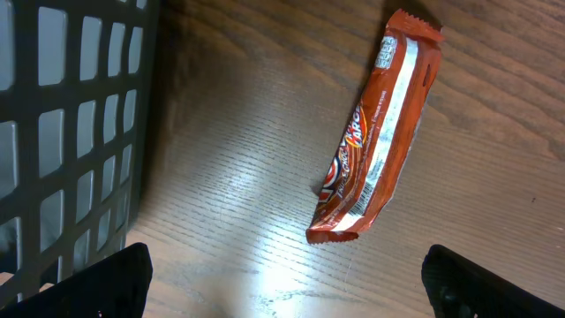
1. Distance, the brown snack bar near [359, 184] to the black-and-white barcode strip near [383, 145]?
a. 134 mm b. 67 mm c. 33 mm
c. 33 mm
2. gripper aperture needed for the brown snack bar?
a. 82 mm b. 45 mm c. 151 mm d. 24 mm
b. 45 mm
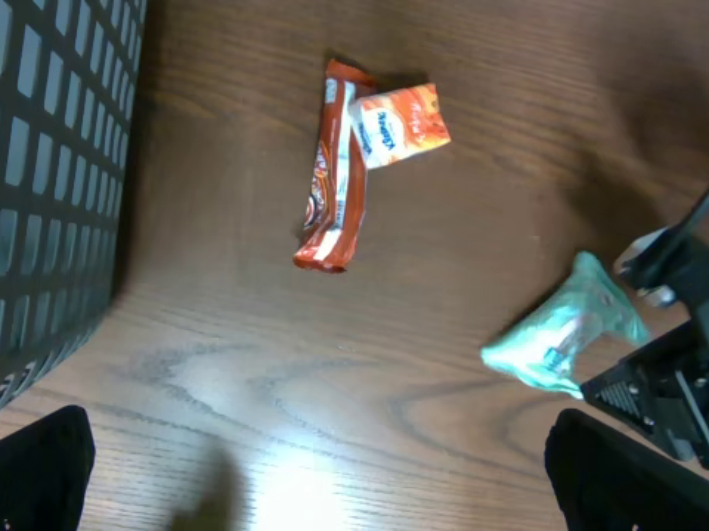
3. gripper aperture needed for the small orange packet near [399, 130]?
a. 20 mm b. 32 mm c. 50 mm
c. 50 mm
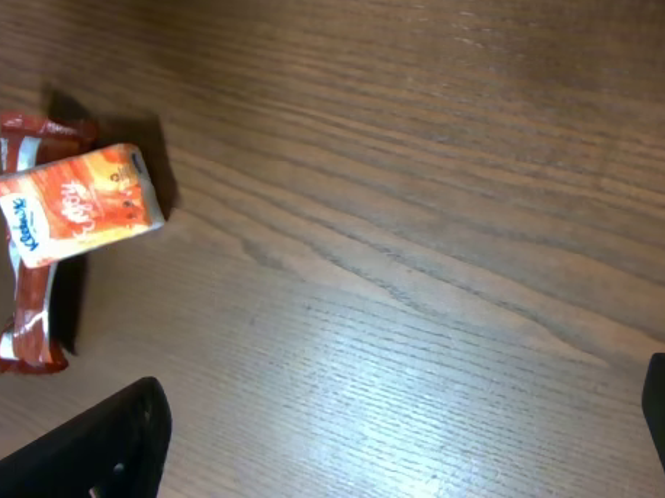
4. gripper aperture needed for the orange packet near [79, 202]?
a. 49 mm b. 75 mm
a. 49 mm
